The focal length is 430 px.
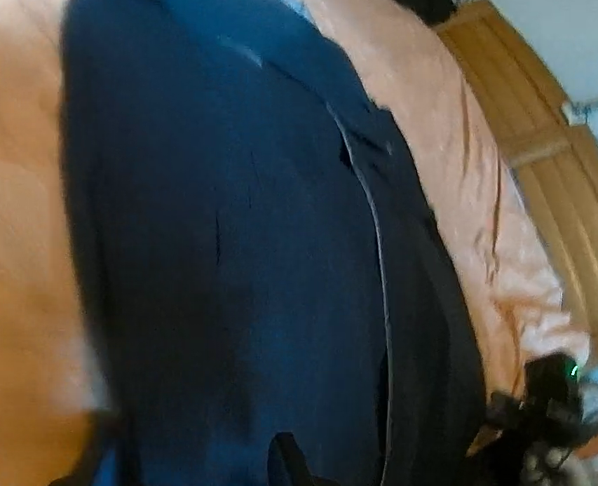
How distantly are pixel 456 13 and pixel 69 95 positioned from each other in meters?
1.888

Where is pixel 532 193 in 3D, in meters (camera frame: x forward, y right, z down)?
(1.375, 0.826, -0.211)

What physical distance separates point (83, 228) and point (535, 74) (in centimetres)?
182.3

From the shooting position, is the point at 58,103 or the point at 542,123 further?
the point at 542,123

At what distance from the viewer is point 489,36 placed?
1.547 meters

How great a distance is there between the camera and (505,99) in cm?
146.2

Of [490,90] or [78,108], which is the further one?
[490,90]

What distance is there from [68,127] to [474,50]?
1764mm

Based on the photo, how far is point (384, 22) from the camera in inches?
46.98

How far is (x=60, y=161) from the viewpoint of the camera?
0.527 ft

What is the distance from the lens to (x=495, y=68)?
1503 mm

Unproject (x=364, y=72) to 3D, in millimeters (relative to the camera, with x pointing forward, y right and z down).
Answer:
(811, 138, -339)

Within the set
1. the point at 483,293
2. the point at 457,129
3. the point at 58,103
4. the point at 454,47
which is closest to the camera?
the point at 58,103

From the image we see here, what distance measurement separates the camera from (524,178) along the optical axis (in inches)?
54.64

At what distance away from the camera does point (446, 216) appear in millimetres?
786

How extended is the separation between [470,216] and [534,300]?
273mm

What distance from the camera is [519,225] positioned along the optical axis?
3.577ft

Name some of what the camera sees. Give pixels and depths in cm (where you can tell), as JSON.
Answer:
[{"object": "dark navy garment", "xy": [225, 231]}, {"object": "wooden headboard", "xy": [568, 181], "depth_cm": 136.3}]
